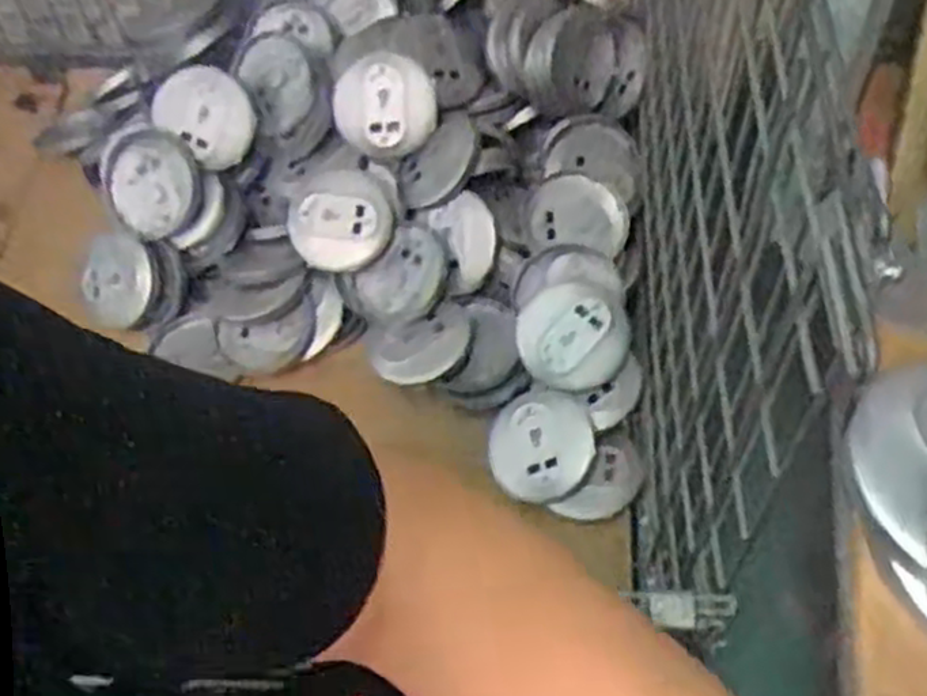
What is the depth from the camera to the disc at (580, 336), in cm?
118.1
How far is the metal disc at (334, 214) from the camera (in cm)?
124.4
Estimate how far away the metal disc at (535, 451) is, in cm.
115.8
